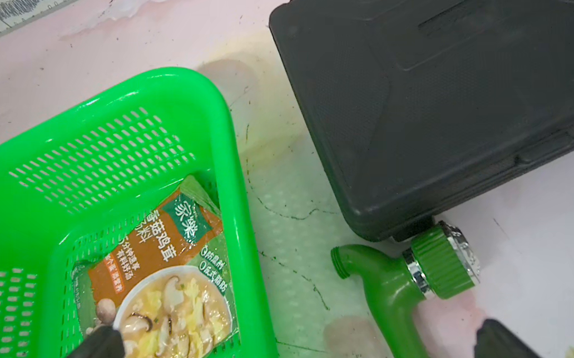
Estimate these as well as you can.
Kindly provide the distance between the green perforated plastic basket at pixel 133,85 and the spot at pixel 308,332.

About 20.7 cm.

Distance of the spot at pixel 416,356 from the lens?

About 22.7 cm.

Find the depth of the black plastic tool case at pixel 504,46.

About 21.8 cm.

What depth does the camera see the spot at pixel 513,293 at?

About 23.6 cm.

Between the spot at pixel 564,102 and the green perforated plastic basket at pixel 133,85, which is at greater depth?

The green perforated plastic basket at pixel 133,85.

